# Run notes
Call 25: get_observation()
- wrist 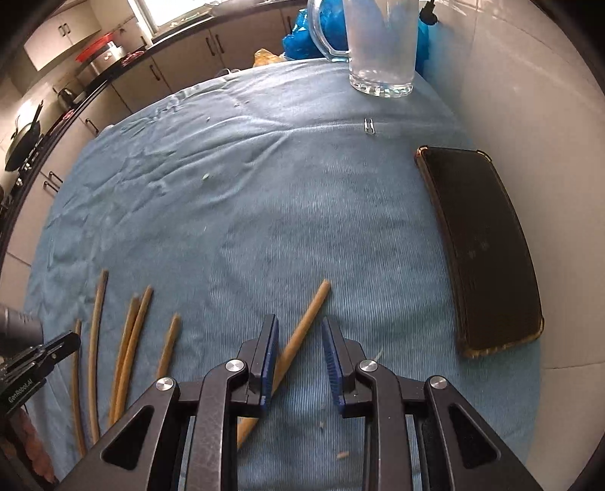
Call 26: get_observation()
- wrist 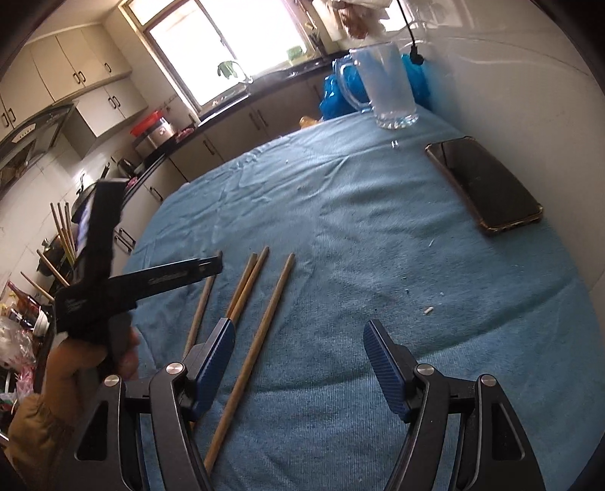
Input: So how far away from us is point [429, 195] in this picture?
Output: About 0.207 m
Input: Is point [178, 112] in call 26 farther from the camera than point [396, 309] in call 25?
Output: Yes
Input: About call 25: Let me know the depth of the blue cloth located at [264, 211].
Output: About 0.163 m
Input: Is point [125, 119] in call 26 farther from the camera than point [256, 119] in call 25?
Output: Yes
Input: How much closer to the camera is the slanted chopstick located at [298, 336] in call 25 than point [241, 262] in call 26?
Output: 0.133 m
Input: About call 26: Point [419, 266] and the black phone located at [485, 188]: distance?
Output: About 0.117 m
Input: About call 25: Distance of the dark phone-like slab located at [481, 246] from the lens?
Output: About 0.123 m
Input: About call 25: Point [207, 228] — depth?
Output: About 0.164 m
